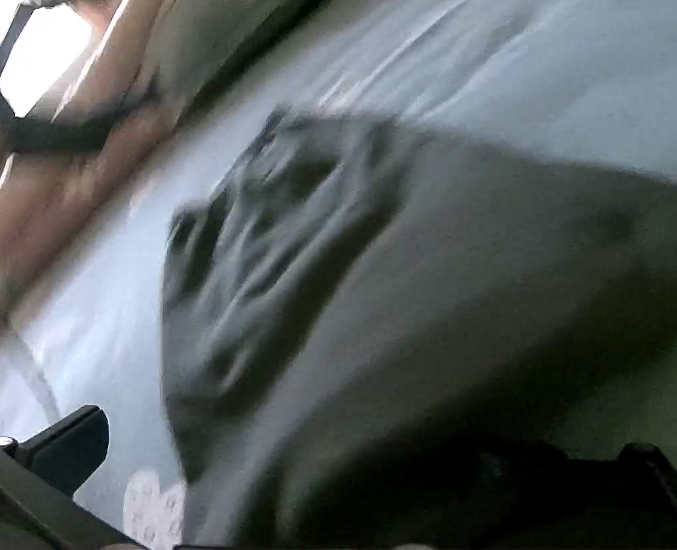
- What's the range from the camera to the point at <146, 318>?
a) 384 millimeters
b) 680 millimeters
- a)
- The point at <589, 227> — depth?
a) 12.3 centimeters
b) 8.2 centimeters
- a)
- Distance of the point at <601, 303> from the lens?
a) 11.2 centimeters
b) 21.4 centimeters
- a)
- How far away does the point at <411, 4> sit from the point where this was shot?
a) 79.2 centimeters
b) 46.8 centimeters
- b)
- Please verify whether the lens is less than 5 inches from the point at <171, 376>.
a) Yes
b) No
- b)
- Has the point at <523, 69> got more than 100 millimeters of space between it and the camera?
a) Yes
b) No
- a)
